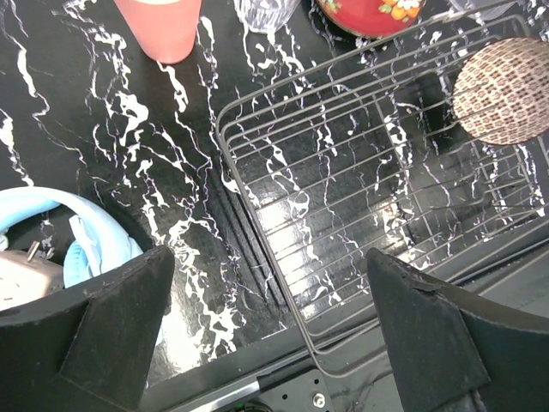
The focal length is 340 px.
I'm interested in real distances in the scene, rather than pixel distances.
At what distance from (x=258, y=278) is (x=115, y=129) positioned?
22.8 cm

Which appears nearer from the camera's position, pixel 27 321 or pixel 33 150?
pixel 27 321

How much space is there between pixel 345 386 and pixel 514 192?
355 mm

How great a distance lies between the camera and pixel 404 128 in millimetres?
435

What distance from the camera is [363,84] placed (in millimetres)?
425

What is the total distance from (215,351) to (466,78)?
43.1 cm

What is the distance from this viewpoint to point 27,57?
0.344 m

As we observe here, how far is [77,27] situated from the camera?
35.5cm

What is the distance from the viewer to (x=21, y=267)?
0.936 ft

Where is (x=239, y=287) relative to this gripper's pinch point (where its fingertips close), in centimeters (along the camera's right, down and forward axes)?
(-3.9, 6.9, 23.1)

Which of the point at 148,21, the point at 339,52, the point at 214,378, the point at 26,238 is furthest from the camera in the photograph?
the point at 339,52

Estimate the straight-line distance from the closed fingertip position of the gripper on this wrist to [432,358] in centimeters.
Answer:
7.7

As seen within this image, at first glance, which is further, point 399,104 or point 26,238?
point 399,104

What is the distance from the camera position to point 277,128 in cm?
39.8

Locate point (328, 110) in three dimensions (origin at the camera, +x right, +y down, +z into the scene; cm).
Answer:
(6.6, -12.2, 41.3)

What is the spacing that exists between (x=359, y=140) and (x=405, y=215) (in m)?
0.113

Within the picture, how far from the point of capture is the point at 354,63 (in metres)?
0.424

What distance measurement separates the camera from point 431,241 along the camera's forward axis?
43.7cm

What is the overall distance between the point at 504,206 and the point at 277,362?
0.376 meters

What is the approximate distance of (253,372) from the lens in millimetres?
388

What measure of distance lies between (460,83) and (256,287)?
1.134 feet

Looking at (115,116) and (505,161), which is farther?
(505,161)

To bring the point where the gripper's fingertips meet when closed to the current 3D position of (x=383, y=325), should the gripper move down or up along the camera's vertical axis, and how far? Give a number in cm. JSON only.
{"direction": "down", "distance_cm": 2.5}

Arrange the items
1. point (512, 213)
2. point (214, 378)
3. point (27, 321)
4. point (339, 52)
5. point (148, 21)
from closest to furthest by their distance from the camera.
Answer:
point (27, 321)
point (148, 21)
point (214, 378)
point (339, 52)
point (512, 213)

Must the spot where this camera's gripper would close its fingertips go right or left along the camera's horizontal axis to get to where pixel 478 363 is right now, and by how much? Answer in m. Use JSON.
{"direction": "right", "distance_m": 0.045}

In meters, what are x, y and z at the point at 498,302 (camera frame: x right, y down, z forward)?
(0.306, 0.128, 0.453)

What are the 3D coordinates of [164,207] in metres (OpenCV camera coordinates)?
(-0.122, -0.002, 0.366)
